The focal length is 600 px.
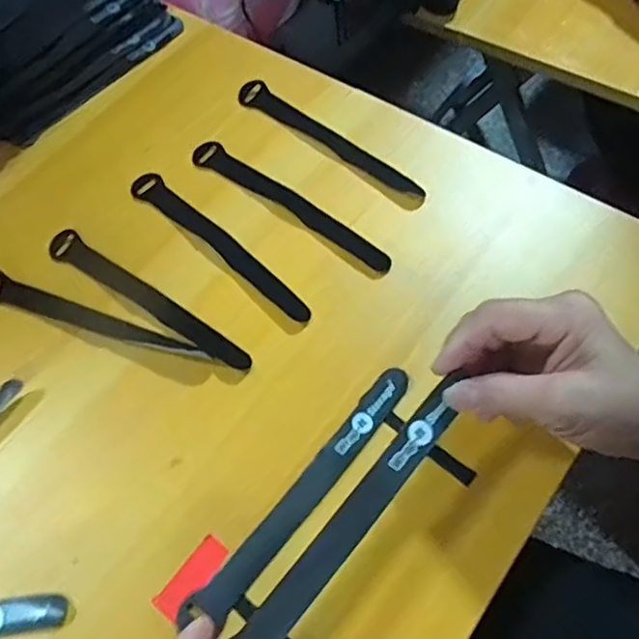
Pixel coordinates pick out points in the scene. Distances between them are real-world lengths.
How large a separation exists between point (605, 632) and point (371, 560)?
0.805ft

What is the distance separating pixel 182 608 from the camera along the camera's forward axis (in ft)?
1.11

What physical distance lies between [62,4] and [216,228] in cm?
24.7

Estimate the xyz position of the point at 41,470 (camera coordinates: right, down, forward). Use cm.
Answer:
(-18.3, 9.9, 39.2)

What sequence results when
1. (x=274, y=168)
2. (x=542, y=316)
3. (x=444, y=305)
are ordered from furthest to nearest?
(x=274, y=168), (x=444, y=305), (x=542, y=316)

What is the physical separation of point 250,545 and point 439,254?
241 millimetres

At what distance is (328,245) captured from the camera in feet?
1.46

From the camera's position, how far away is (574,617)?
46.8 cm

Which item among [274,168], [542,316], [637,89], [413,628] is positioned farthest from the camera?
[637,89]

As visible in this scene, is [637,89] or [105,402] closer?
[105,402]

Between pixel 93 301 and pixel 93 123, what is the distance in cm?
18.8

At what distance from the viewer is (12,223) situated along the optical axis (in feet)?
1.57

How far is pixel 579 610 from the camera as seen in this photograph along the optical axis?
1.541 ft

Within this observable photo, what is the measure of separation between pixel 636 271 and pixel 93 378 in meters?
0.39

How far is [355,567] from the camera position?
1.130 feet

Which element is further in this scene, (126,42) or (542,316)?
(126,42)

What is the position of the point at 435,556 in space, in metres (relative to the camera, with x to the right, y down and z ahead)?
(0.066, 0.135, 0.340)

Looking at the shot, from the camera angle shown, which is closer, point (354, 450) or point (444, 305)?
point (354, 450)

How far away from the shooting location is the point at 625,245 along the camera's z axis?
0.43m

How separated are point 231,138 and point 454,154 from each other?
0.612ft

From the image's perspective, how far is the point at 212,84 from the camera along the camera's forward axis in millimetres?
545

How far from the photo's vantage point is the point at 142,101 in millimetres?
540

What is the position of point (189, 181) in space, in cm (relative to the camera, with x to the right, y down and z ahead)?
(-10.7, -11.3, 49.1)
